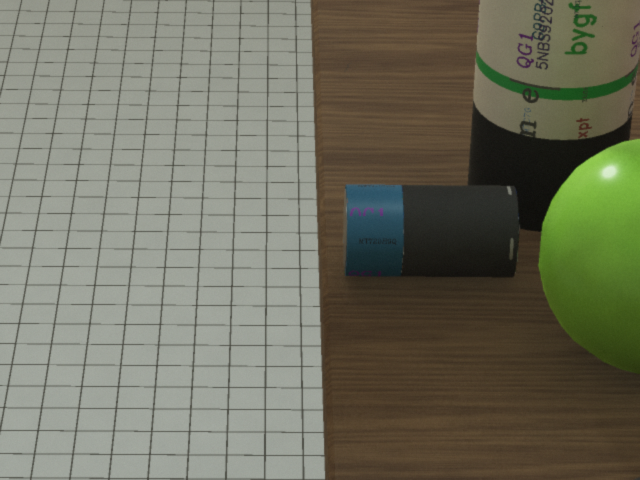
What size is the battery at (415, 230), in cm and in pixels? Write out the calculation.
True size ≈ 6.2 cm
Edge pixels: (343, 230), (518, 231)
Apparent size = √((518 - 343)² + (231 - 230)²) = 175 px
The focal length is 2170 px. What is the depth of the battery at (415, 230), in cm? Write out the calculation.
Depth = focal length · true size / apparent size = 2170 · 6.2 / 175 = 76.9 cm
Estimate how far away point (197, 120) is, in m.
2.737
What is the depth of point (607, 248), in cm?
69.6
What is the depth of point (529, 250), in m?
0.802
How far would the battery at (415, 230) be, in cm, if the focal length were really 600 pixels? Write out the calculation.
Depth = focal length · true size / apparent size = 600 · 6.2 / 175 = 21.3 cm
